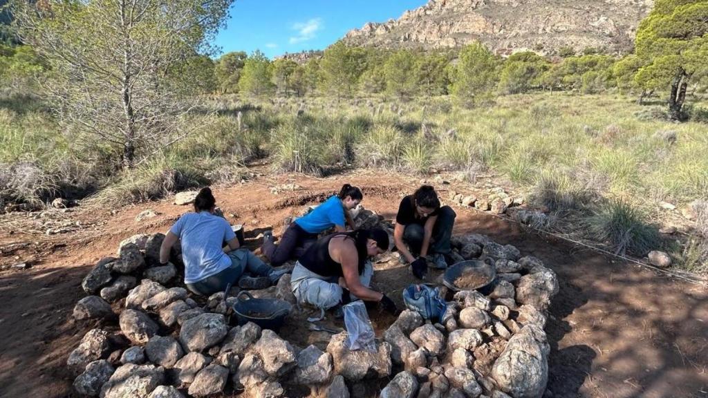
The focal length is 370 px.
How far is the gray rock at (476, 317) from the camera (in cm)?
257.6
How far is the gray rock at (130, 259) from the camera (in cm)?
304.7
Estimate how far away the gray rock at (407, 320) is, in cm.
253.9
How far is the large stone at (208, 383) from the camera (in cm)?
198.3
